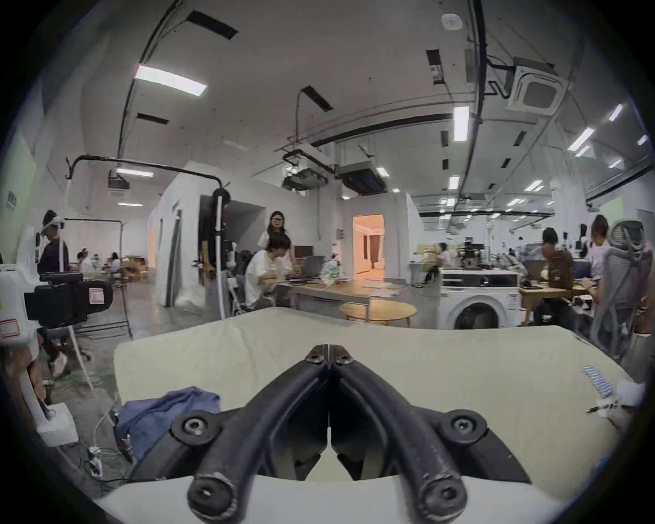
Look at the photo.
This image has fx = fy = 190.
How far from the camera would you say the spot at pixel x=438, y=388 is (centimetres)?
about 43.0 cm
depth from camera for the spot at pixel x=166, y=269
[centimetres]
about 297.4 cm
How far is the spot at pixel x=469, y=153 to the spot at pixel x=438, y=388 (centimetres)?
about 569.1 cm
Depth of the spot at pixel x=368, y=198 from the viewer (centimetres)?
about 635.0 cm
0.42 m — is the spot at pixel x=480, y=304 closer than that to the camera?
no
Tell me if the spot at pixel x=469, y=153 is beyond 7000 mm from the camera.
no
